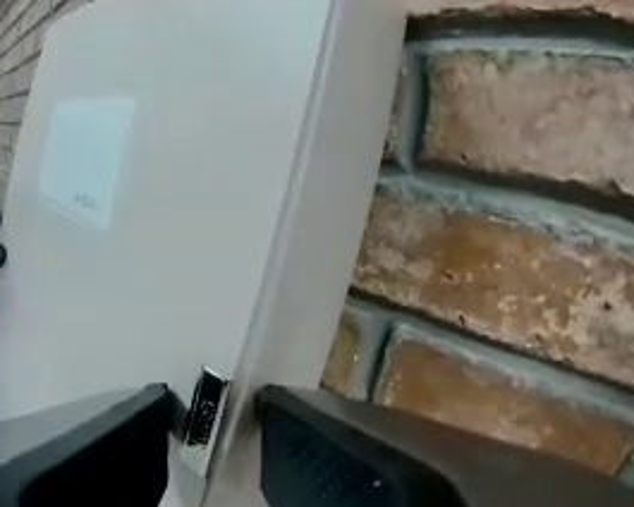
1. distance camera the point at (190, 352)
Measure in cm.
11.1
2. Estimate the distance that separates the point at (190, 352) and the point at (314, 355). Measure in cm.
4.4
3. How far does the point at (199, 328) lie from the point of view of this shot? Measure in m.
0.110
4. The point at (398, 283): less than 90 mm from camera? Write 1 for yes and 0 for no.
0
